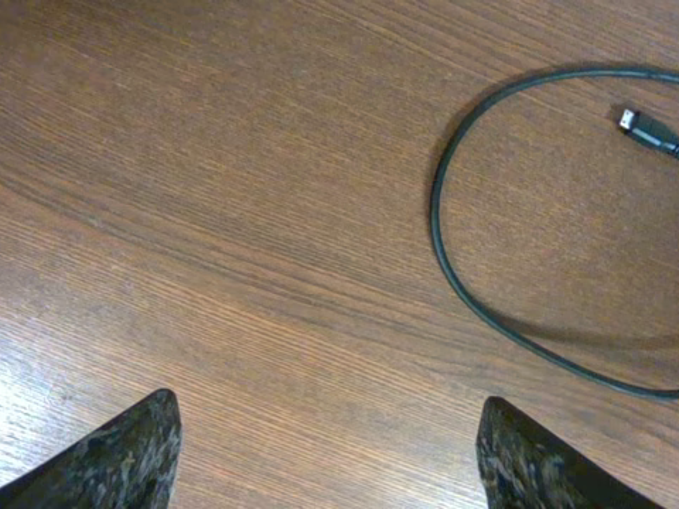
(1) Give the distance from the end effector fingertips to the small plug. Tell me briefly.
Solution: My estimate: 27.7 centimetres.
